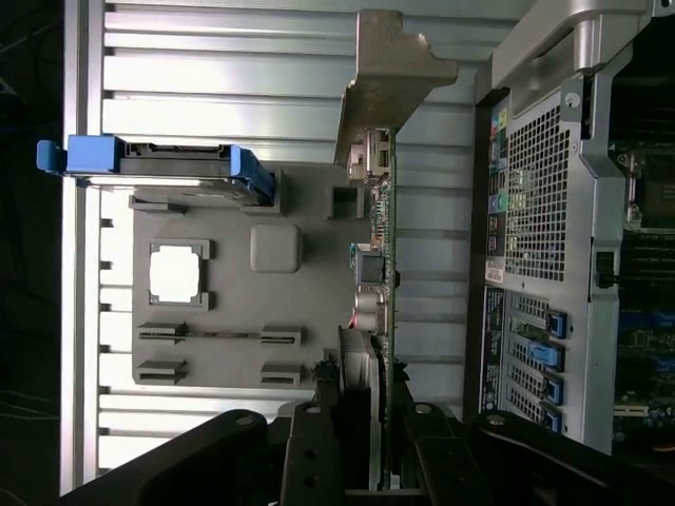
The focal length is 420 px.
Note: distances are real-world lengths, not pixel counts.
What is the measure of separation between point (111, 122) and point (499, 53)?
348mm

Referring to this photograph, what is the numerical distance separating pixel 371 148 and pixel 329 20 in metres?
0.31

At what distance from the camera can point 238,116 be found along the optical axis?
0.39 m

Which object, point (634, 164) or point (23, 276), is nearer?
point (634, 164)

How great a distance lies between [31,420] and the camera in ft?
4.21

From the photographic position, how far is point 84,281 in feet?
1.30

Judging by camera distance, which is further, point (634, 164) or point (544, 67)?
point (634, 164)

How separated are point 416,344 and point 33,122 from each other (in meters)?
1.40

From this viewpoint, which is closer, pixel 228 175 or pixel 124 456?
pixel 228 175

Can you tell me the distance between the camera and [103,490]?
7.4 centimetres

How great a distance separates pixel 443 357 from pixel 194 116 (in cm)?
32.8

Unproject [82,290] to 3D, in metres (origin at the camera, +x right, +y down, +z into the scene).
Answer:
(-0.244, 0.031, 0.396)

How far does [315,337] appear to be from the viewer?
1.277ft

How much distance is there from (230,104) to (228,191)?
165 mm

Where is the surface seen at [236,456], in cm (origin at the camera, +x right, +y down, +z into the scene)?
(-2.3, 4.5, 9.4)

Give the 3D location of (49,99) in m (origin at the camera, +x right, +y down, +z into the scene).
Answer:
(-0.872, -0.482, 1.245)

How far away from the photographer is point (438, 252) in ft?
1.29

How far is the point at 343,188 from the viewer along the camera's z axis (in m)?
0.35

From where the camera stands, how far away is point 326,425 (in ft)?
0.33

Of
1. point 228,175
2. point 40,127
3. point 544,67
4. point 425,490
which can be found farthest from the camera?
point 40,127

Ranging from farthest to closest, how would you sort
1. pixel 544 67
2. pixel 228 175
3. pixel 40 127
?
pixel 40 127 > pixel 544 67 > pixel 228 175

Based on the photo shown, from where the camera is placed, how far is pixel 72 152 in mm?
227

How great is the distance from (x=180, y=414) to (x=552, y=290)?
34.4 centimetres
